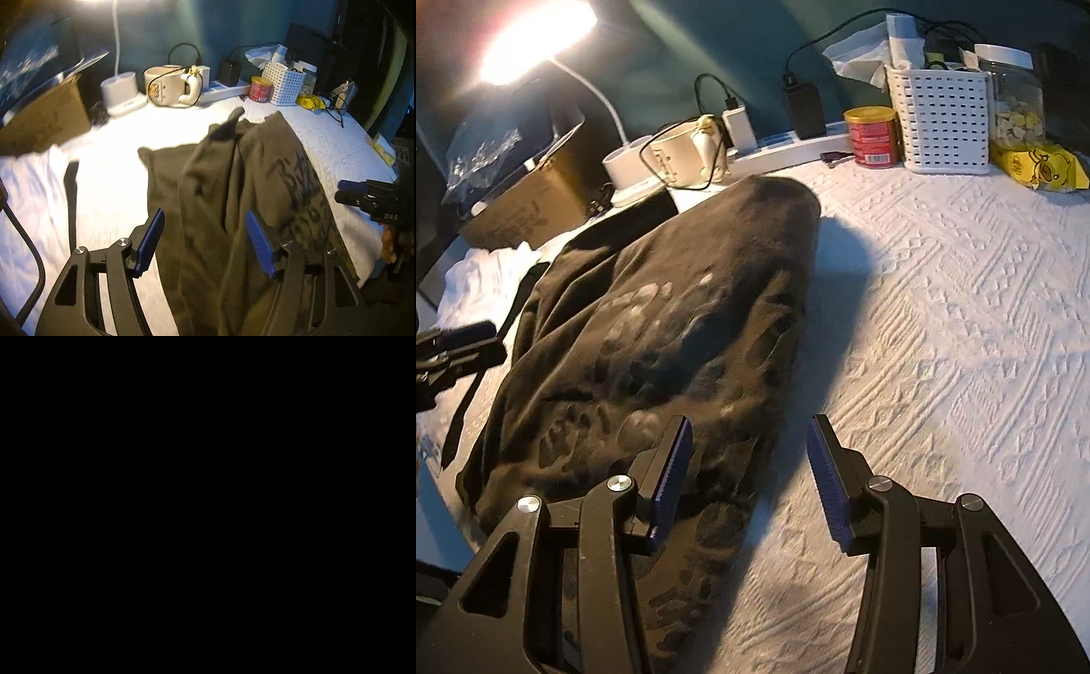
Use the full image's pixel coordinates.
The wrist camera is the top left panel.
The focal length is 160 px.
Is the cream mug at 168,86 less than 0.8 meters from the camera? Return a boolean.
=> true
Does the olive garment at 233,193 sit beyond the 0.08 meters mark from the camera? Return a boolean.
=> true
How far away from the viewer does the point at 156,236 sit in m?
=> 0.093
